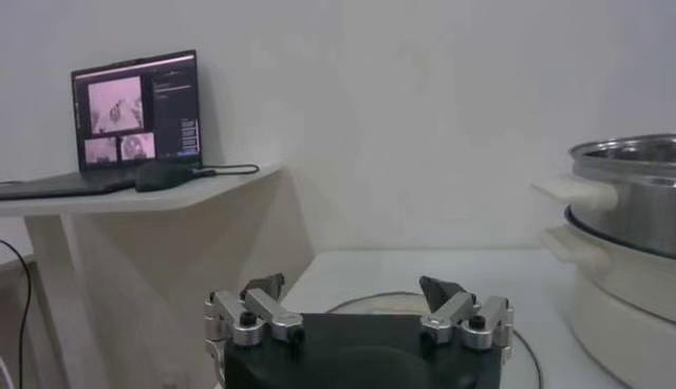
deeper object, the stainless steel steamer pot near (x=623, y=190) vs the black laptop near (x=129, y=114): black laptop
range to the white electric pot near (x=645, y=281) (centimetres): 29
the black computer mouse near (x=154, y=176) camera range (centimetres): 51
